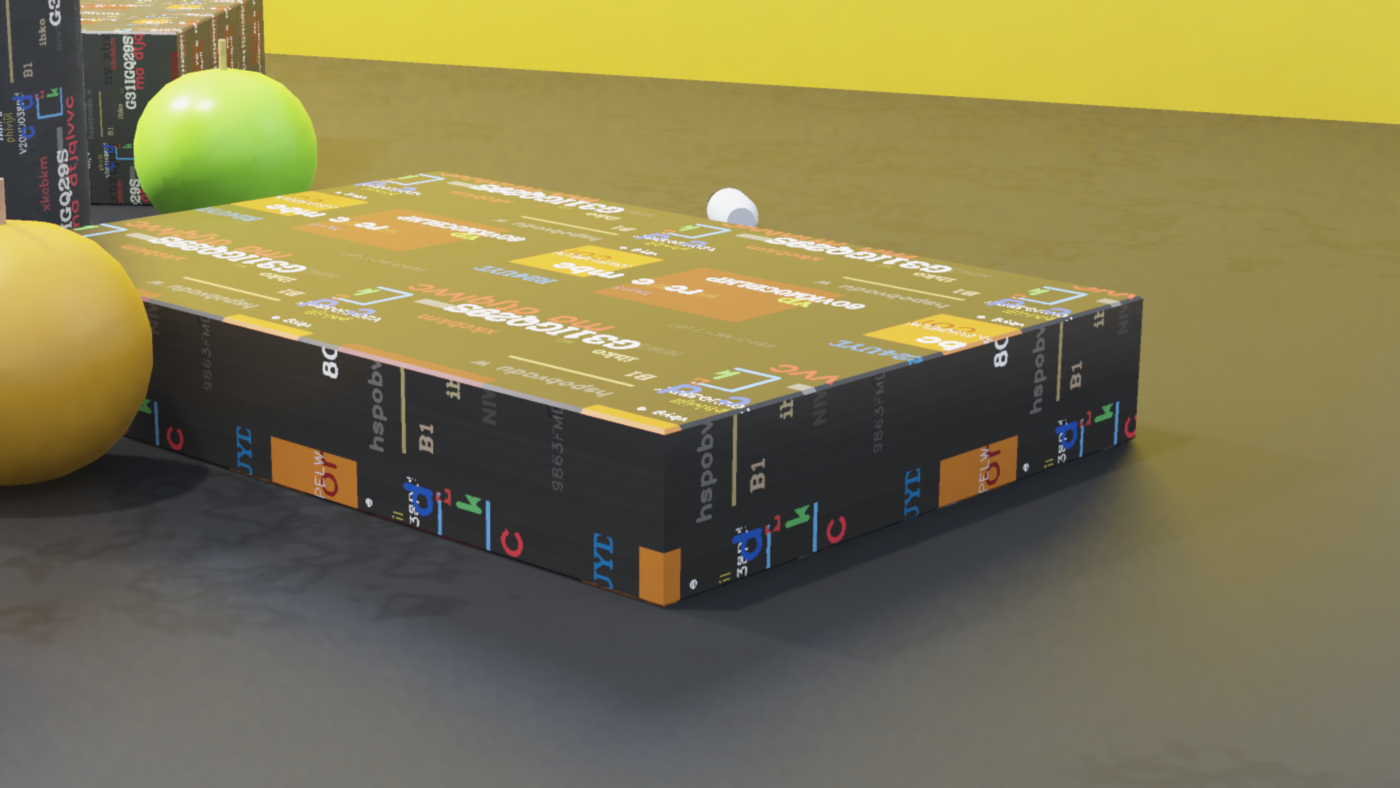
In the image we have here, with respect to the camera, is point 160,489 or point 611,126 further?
point 611,126

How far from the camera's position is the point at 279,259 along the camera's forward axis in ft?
2.080

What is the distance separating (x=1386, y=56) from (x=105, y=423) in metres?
0.744

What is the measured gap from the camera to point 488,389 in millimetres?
513

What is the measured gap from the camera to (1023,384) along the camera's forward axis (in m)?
0.572

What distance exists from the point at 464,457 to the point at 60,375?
9.3 centimetres

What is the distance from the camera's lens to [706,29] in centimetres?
124.7

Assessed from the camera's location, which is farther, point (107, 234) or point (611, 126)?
point (611, 126)

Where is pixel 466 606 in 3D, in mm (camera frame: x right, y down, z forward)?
(-46, 42, 491)

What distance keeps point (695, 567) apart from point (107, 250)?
0.223 meters

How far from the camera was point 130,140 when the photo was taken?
2.941ft

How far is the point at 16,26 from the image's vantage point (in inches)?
28.37

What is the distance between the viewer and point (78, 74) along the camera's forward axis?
29.50 inches

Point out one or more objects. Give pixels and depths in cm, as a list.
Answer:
- plug (732, 208): 84.6 cm

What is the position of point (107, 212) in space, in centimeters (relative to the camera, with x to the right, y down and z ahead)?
(-21.2, -6.5, 89.0)

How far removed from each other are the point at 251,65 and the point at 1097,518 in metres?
0.558

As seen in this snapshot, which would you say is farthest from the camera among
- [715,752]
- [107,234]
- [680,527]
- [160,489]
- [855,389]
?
[107,234]

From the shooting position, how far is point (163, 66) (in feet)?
2.918
